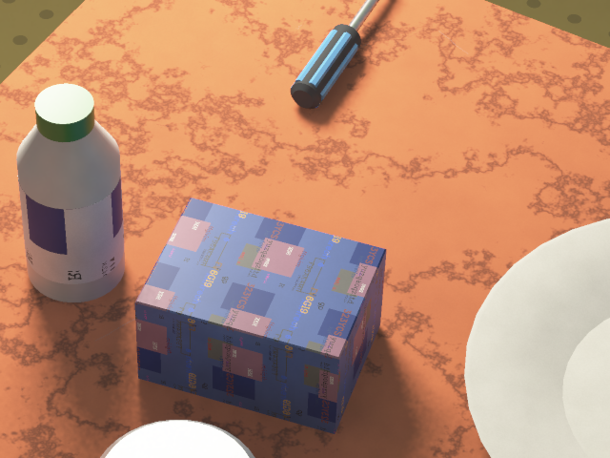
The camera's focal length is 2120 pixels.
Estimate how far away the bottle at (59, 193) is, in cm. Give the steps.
Real size ≈ 5.3 cm
Edge pixels: (20, 196), (121, 190)
Size in pixels = √((121 − 20)² + (196 − 190)²) = 101 px
Distance = focal length × real size / size in pixels = 2120 × 5.3 / 101 = 111.2 cm
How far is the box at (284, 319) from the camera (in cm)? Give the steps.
Real size ≈ 12.8 cm
Edge pixels: (147, 281), (371, 344)
Size in pixels = √((371 − 147)² + (344 − 281)²) = 233 px
Distance = focal length × real size / size in pixels = 2120 × 12.8 / 233 = 116.5 cm
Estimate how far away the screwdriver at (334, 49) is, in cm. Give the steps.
Real size ≈ 1.9 cm
Edge pixels: (323, 42), (350, 60)
Size in pixels = √((350 − 323)² + (60 − 42)²) = 32 px
Distance = focal length × real size / size in pixels = 2120 × 1.9 / 32 = 125.9 cm
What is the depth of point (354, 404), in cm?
110.7
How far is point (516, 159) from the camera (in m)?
1.236
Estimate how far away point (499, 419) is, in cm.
108.2
